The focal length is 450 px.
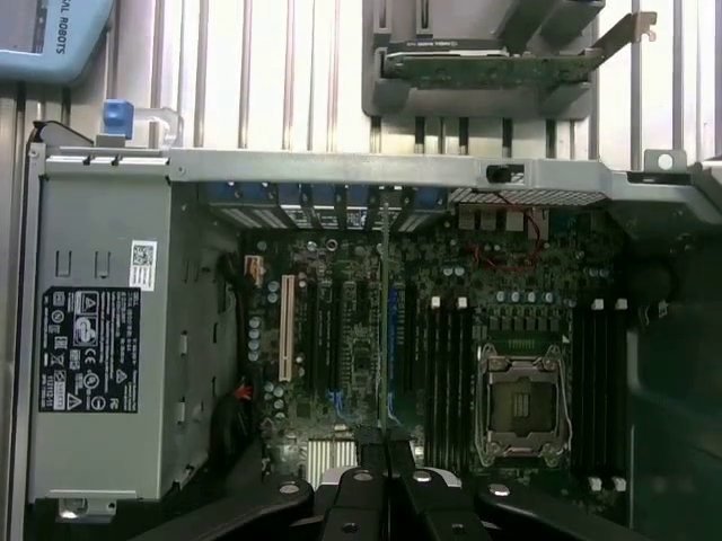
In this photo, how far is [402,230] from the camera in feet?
1.187

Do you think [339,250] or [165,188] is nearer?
[165,188]

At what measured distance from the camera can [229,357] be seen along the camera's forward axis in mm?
348

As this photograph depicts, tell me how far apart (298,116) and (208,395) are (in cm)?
24.8

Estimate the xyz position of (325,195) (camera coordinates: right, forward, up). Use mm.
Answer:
(-20, 263, 47)

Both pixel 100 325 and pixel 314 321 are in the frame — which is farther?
pixel 314 321

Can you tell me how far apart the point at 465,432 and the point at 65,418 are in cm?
28.6

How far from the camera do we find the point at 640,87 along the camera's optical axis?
1.336ft

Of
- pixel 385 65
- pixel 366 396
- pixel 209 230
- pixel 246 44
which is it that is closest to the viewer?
pixel 209 230

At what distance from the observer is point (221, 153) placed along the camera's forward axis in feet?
0.741

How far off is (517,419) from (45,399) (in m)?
0.332

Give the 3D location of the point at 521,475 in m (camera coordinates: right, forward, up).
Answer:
(0.137, 0.372, -0.169)

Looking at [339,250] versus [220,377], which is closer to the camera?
[220,377]

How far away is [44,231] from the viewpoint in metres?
0.226

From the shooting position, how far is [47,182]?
8.89 inches

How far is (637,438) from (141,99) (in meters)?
0.516

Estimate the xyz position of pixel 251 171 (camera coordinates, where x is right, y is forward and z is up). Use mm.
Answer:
(-55, 226, 53)

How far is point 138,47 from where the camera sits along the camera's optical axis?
1.297 ft

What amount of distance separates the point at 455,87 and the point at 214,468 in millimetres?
342

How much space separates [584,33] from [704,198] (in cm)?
23.7

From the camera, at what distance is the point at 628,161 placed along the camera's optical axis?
15.90 inches

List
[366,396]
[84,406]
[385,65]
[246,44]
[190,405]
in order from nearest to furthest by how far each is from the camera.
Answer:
[84,406] < [190,405] < [385,65] < [366,396] < [246,44]

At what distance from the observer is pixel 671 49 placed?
40.9 centimetres
